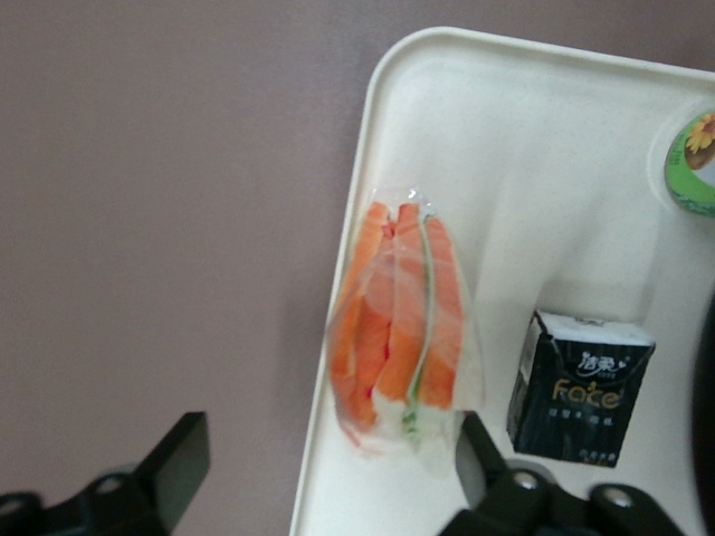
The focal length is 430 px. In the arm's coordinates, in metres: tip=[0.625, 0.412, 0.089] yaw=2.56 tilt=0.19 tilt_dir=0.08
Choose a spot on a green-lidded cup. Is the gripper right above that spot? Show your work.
Green-lidded cup: pixel (695, 163)
Where the gripper would land: (336, 412)
Error right in the picture ≈ 0.147 m
Error up in the picture ≈ 0.084 m
Picture right, in the arm's axes = (cos(yaw), sin(yaw)) = (cos(2.56), sin(2.56)) = (-0.836, 0.549)
Picture up, in the arm's axes = (-sin(yaw), cos(yaw)) = (-0.549, -0.836)
Move = error right * picture right + error up * picture up = 0.147 * (-0.836, 0.549) + 0.084 * (-0.549, -0.836) = (-0.169, 0.010) m
Goal = tip + move = (0.625, 0.412) + (-0.169, 0.010) = (0.456, 0.422) m
Distance to move = sqrt((-0.169)^2 + 0.010^2) = 0.169 m
Lined up (within 0.02 m)? 0.169 >= 0.02, so no
